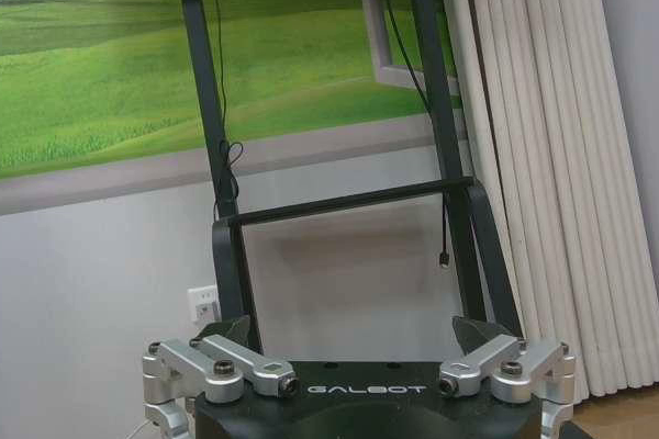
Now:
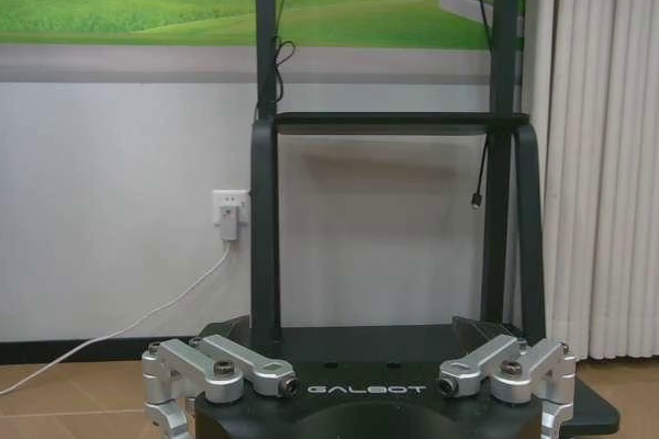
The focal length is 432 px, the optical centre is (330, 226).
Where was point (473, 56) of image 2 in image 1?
[416, 120]
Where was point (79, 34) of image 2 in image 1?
[40, 164]
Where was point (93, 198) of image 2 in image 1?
[71, 317]
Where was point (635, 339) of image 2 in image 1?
[632, 369]
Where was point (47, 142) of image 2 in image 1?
[19, 270]
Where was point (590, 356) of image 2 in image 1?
[591, 393]
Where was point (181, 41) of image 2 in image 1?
[138, 153]
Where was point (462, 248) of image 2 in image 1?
[444, 303]
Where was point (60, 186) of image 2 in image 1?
[37, 310]
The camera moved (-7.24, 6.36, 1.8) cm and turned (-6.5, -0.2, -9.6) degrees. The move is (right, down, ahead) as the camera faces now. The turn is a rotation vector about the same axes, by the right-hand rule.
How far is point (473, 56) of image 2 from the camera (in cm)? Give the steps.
Same point in image 1: (416, 120)
Lens distortion: small
With the camera's turn undone = (416, 120) rotated by (6.5, 0.2, 9.6) degrees = (442, 83)
Disparity in x = 442 - 473 = -31 px
Pixels from centre = 442 - 330 = 112 px
Depth = (focal length * move right - pixels from centre * move ahead) / disparity = (432 * (-7.24) - 112 * 1.8) / (-31) = (-3127.68 - 201.6) / (-31) = -3329.28 / (-31) = 107.4 cm
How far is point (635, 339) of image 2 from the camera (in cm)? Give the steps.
Same point in image 1: (632, 369)
Lens distortion: small
With the camera's turn undone = (632, 369) rotated by (6.5, 0.2, 9.6) degrees = (600, 363)
Disparity in x = 600 - 635 = -35 px
Pixels from centre = 600 - 330 = 270 px
Depth = (focal length * move right - pixels from centre * move ahead) / disparity = (432 * (-7.24) - 270 * 1.8) / (-35) = (-3127.68 - 486) / (-35) = -3613.68 / (-35) = 103.2 cm
